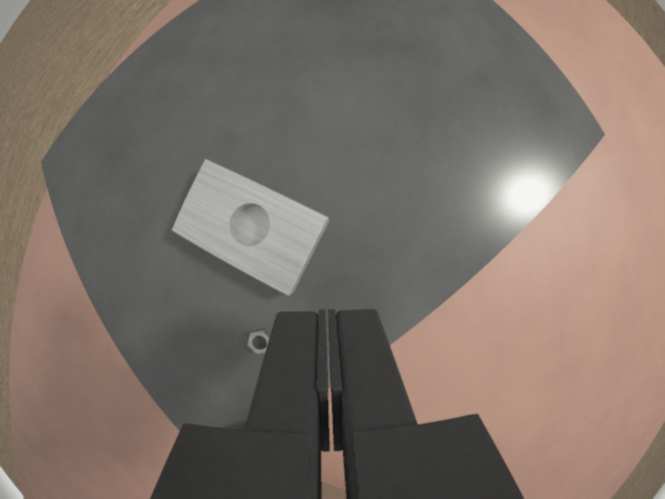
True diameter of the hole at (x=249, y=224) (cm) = 2.2 centimeters
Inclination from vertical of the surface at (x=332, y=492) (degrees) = 0°
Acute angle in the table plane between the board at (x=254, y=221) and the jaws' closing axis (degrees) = 28°
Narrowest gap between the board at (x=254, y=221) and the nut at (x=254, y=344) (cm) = 2.7 centimeters
